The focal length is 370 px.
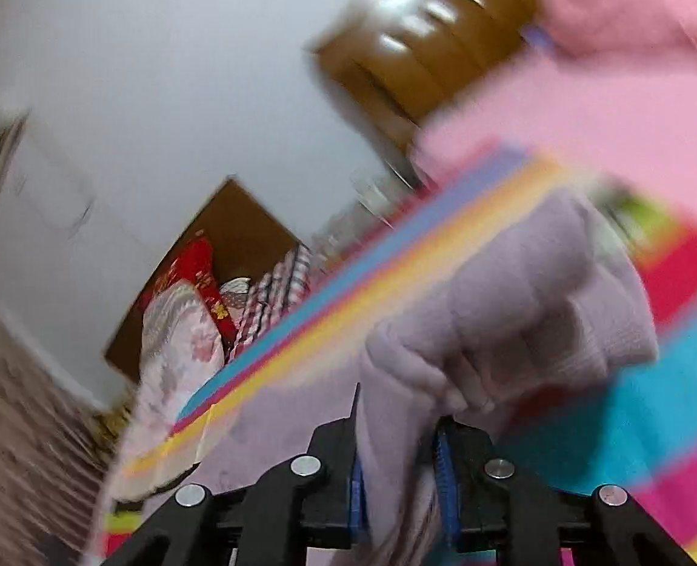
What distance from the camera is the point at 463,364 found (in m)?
0.090

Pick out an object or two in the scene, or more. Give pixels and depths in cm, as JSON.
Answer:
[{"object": "pants", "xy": [491, 327], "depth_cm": 8.1}]

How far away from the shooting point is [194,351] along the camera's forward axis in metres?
1.306

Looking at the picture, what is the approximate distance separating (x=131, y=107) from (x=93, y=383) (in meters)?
1.873

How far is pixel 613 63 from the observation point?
1.975 feet

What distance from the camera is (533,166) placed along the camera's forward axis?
14.51 inches

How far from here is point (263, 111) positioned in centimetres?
151.0

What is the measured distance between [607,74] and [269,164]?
1.382 metres

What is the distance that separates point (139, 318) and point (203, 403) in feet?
5.277

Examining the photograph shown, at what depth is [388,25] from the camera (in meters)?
1.237

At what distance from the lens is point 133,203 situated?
5.477 ft

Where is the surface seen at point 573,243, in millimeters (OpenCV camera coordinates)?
(49, -9, 71)

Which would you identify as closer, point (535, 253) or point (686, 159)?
point (535, 253)

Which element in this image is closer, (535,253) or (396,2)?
(535,253)

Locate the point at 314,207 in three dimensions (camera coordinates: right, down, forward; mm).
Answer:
(-159, -348, 1711)

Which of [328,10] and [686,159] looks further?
[328,10]

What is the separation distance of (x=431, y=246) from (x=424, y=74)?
1189mm

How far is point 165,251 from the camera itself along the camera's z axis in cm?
178.7
